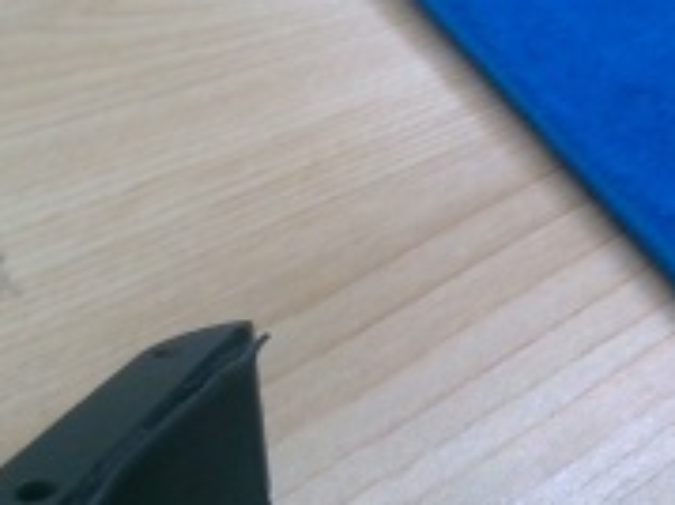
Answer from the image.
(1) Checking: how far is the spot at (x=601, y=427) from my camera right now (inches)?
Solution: 5.3 in.
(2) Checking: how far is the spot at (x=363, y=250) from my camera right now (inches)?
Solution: 6.4 in.
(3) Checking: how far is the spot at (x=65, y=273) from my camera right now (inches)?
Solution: 6.6 in.
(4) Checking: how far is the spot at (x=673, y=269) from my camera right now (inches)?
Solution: 5.9 in.
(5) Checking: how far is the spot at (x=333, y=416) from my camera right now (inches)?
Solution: 5.6 in.
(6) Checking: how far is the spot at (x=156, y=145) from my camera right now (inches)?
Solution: 7.4 in.
